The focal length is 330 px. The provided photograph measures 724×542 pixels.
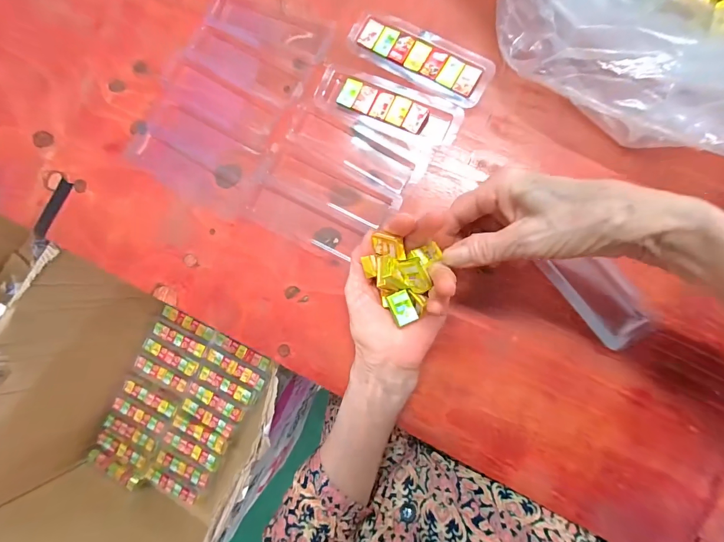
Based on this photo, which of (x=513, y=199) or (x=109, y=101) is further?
(x=109, y=101)

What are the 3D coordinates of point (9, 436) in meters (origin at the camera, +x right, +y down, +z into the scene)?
(-0.572, 0.269, 0.542)

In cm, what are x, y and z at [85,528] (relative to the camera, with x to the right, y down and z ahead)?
(-53.8, 50.1, 65.0)

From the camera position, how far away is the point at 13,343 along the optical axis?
0.480 metres

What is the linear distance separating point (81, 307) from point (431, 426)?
1.859ft

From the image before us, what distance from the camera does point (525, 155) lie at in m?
0.297

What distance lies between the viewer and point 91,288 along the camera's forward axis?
20.64 inches

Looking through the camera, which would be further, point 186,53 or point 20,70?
point 20,70

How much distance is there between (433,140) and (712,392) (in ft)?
1.006

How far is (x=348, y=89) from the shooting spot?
31.8cm

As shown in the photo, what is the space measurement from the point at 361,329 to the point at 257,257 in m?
0.139

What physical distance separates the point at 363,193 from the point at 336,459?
0.236 meters

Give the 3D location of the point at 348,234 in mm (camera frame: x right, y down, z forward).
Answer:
(-13, -34, 317)

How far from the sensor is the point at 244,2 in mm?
351

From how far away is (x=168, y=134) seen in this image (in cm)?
35.3

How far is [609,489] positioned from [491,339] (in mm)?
151

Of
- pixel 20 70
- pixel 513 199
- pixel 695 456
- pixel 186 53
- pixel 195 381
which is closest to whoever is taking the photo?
pixel 513 199

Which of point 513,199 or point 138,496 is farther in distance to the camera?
point 138,496

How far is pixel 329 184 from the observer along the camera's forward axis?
0.323m

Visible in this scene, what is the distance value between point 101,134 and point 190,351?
1.508ft

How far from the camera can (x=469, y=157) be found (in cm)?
30.5

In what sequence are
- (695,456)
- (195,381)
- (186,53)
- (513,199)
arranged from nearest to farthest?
1. (513,199)
2. (695,456)
3. (186,53)
4. (195,381)

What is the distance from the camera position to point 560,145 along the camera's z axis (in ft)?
0.955
